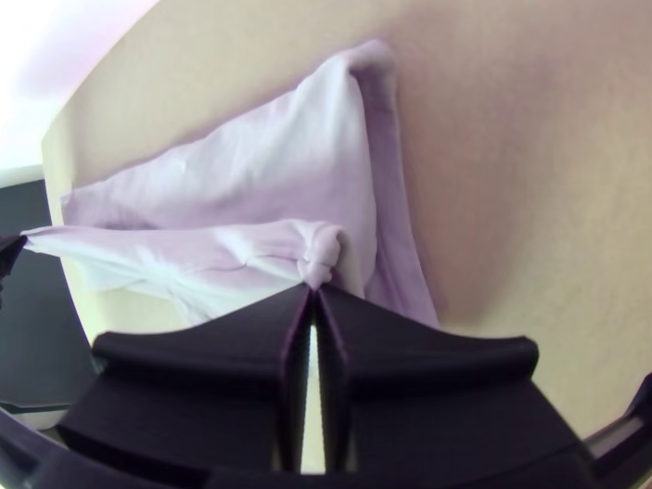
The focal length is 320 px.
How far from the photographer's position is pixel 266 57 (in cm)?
19.0

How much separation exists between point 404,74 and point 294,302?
0.456 ft

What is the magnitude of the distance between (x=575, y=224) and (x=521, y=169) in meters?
0.044

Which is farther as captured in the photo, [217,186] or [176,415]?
[217,186]

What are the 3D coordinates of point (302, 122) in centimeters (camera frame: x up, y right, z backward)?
(6.9, -1.3, -17.1)

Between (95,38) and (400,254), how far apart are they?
44.4 cm

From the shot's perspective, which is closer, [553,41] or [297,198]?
[553,41]

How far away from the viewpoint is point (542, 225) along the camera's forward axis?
0.470ft

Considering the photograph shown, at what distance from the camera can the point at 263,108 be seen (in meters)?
0.190

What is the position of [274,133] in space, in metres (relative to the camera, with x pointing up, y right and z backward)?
(0.067, -0.031, -0.183)

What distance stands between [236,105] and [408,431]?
0.761ft

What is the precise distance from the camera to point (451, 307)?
0.602ft

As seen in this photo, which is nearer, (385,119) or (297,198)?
(385,119)

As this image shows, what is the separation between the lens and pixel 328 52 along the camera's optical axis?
0.169 meters

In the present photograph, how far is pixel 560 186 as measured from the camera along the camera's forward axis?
0.433ft

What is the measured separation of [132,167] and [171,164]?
0.118 m

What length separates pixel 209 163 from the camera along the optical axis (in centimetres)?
21.7

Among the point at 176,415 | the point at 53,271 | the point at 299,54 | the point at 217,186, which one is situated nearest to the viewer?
the point at 176,415

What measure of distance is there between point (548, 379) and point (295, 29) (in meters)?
0.290

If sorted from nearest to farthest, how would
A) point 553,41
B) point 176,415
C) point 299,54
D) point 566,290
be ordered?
point 176,415 < point 553,41 < point 566,290 < point 299,54

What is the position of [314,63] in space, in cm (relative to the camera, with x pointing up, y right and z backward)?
(11.2, -0.6, -17.6)

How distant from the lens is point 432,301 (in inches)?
7.19

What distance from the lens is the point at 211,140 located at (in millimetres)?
213
